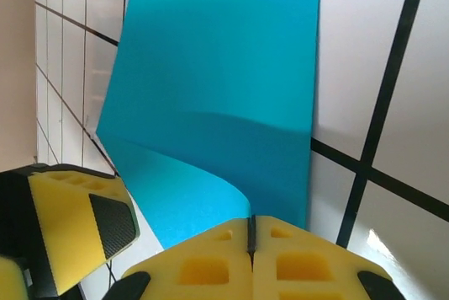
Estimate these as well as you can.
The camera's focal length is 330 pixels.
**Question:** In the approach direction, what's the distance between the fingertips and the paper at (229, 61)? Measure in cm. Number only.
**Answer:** 6.1

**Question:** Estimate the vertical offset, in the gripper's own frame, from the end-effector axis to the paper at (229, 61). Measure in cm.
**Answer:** up: 3.2

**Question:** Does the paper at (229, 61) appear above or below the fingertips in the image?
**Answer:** Above.

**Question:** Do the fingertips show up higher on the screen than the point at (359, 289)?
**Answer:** Yes.

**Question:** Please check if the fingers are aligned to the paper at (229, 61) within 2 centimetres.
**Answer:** No.

